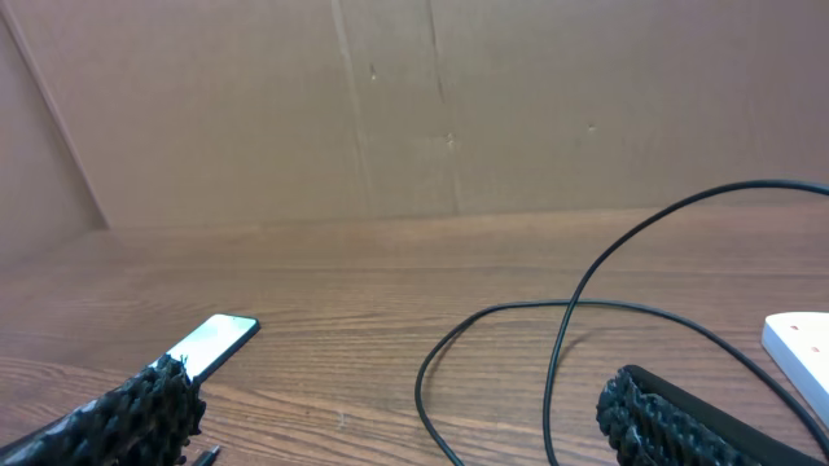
Operator: A person faces the camera. To push the white plug at (x=795, y=330) toward the phone at (x=216, y=338), which way should they slide it, their left or right?
Robot: right
Operator: Towing the white plug at (x=795, y=330) and the phone at (x=216, y=338) away from the lens together, is the white plug at (x=795, y=330) the trailing one?
Robot: yes
Operator: If the phone at (x=216, y=338) and the white plug at (x=795, y=330) were accidentally swapped, on which side of the white plug at (x=795, y=330) would the phone at (x=216, y=338) then be, left or right?
Robot: right
